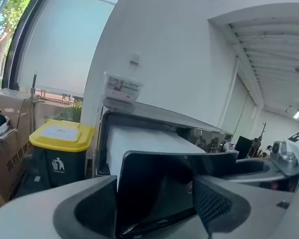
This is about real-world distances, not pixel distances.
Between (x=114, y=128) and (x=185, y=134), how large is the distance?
0.619 feet

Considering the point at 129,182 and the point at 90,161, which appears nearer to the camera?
the point at 129,182

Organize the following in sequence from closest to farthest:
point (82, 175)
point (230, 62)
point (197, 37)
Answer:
1. point (82, 175)
2. point (197, 37)
3. point (230, 62)

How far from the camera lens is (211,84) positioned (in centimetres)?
152.8

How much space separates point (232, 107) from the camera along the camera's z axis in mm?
2353

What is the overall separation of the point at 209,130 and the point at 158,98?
3.035 ft

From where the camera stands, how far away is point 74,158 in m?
0.523

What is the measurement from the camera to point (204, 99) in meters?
1.532

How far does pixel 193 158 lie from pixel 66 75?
1.355 metres

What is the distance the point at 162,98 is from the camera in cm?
120.2

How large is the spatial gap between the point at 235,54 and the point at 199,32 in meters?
1.233

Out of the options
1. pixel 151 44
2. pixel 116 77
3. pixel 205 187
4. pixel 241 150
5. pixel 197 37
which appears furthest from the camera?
pixel 241 150

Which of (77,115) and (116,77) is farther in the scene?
(77,115)

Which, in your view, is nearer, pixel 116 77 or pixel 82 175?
pixel 116 77

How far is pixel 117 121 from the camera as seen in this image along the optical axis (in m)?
0.150

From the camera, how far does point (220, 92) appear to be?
5.585 feet

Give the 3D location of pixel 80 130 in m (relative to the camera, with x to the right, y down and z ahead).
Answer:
(-0.487, 0.075, 0.671)

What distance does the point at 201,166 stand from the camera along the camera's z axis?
9.9cm

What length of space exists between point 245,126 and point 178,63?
14.250 ft

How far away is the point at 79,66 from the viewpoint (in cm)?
97.2

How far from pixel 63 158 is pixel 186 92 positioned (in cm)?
141.8

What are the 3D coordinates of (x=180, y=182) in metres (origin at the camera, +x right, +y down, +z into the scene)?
(0.030, 0.062, 0.091)

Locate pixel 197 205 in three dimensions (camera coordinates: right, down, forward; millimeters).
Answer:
(39, 70, 67)
